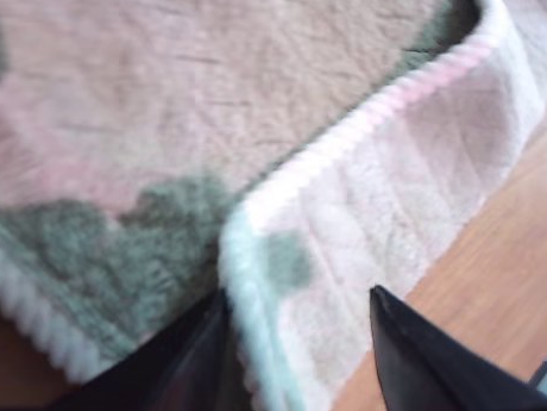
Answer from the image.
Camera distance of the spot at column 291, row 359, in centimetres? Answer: 17.1
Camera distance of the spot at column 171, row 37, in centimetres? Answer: 16.1
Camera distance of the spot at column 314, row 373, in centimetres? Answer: 17.8
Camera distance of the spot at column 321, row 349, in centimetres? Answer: 18.1
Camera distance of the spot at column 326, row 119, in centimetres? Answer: 19.2
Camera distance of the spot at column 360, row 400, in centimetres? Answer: 19.7
